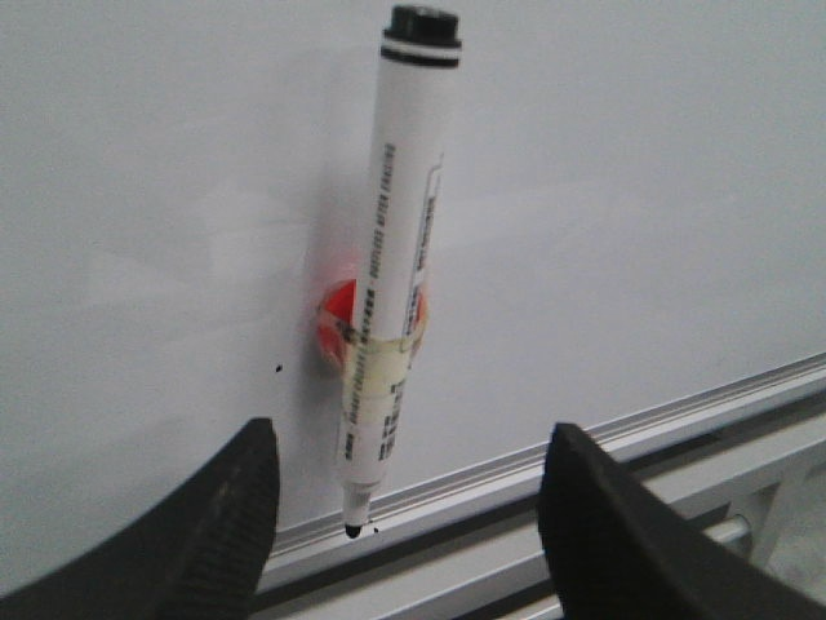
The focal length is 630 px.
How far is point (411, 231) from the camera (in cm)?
13.4
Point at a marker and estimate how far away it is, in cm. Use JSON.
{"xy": [420, 44], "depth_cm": 11.8}
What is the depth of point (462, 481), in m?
0.220
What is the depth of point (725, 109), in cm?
18.9
